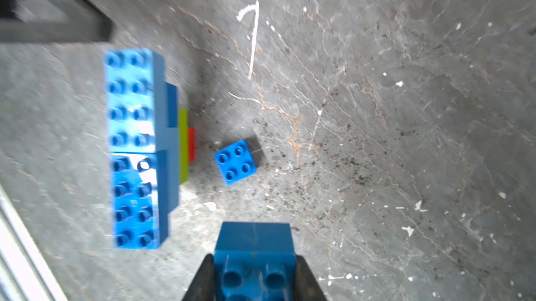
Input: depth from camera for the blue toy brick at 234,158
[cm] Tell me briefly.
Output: 19.9 cm.
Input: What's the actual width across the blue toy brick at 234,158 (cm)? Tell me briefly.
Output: Close to 3.2 cm.
